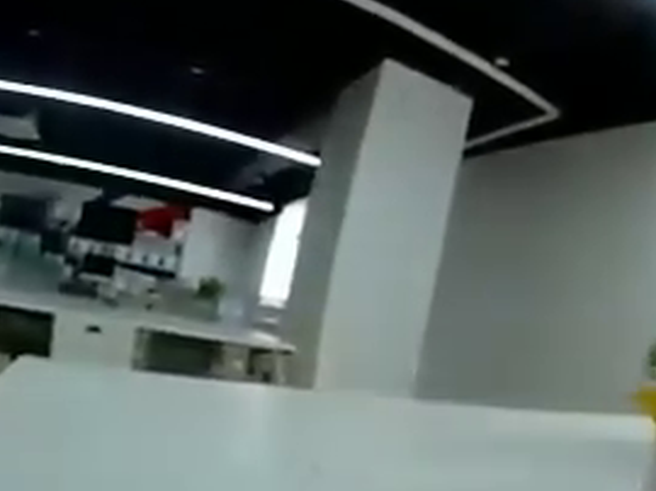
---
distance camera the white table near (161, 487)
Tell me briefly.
The white table near (161, 487) sits about 1.3 feet away.
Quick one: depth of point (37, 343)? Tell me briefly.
Roughly 7.0 feet.
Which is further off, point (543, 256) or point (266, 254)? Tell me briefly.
Point (266, 254) is more distant.
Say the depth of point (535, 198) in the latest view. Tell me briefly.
That's 11.0 feet.
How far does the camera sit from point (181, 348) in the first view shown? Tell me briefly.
Somewhere near 8.7 feet.
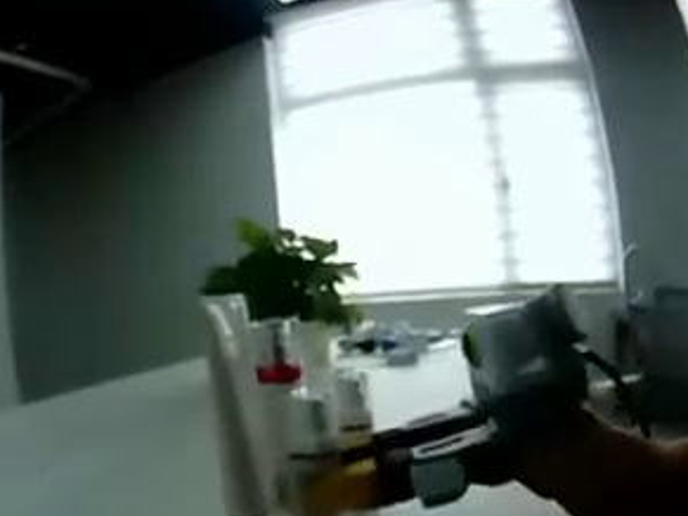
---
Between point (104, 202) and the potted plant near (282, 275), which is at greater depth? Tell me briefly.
Point (104, 202) is the farther one.
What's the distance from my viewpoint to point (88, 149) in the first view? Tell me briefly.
Somewhere near 16.3 feet.
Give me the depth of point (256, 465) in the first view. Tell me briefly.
About 1.7 feet.
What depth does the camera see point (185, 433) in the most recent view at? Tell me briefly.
It's roughly 2.1 feet from the lens.
